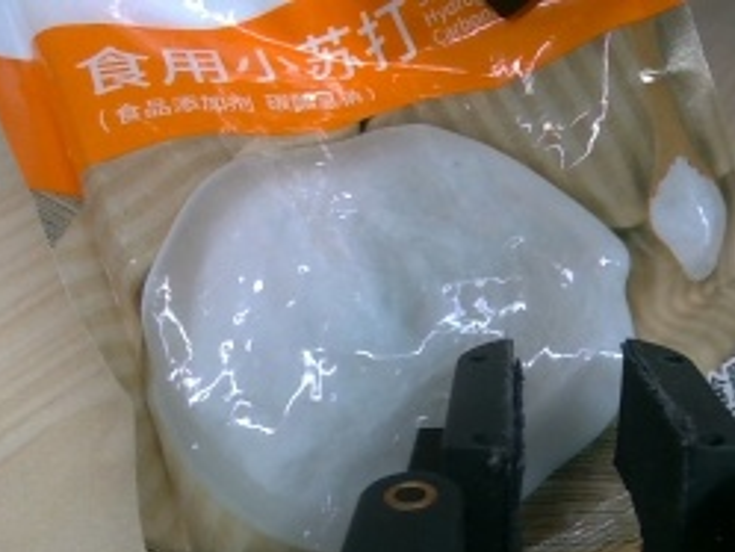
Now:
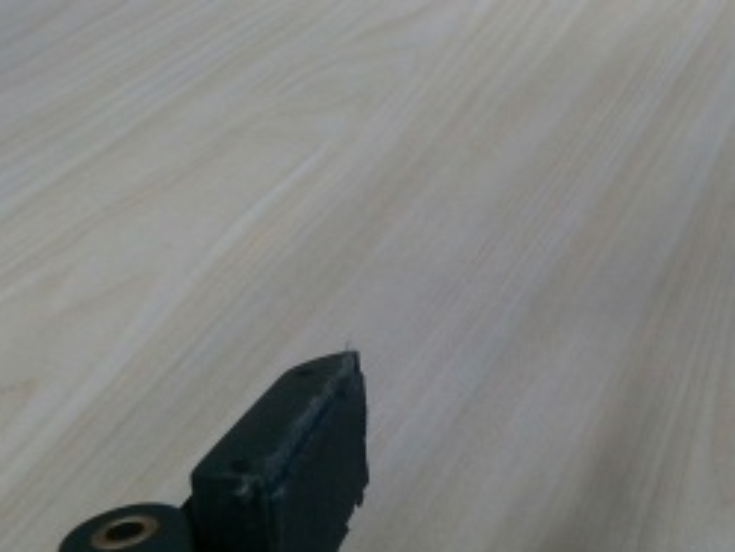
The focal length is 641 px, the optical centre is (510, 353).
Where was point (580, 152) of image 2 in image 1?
out of view
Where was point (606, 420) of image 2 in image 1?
out of view
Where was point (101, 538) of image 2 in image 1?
on the gripper
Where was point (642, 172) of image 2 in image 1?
out of view
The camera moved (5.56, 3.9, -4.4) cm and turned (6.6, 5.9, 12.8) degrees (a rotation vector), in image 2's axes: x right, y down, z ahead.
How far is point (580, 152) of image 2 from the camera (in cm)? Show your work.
Match in image 1: out of view, so can't triangulate
Depth ≈ 22.5 cm
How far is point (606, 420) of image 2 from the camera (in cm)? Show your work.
Match in image 1: out of view, so can't triangulate
Depth ≈ 16.5 cm
